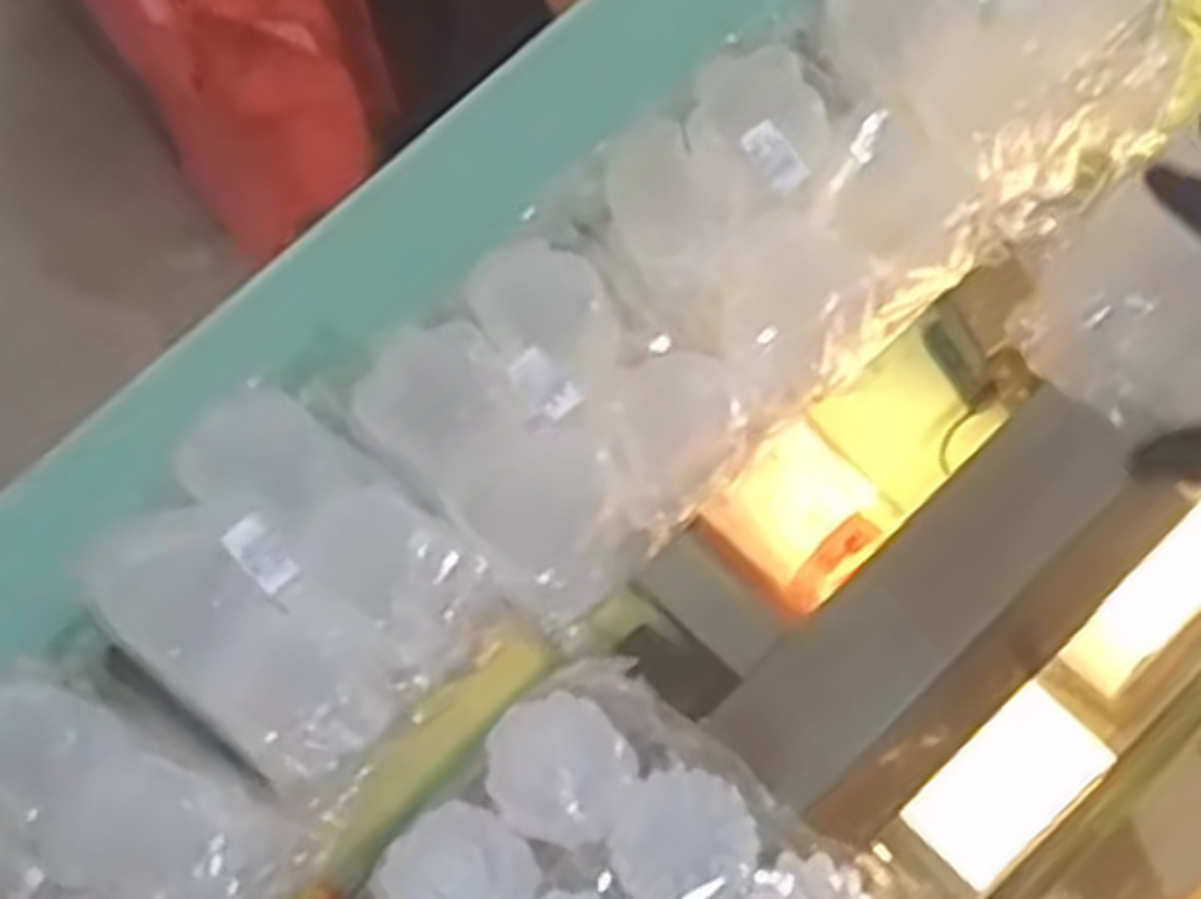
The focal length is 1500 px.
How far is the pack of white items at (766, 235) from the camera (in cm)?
64.6
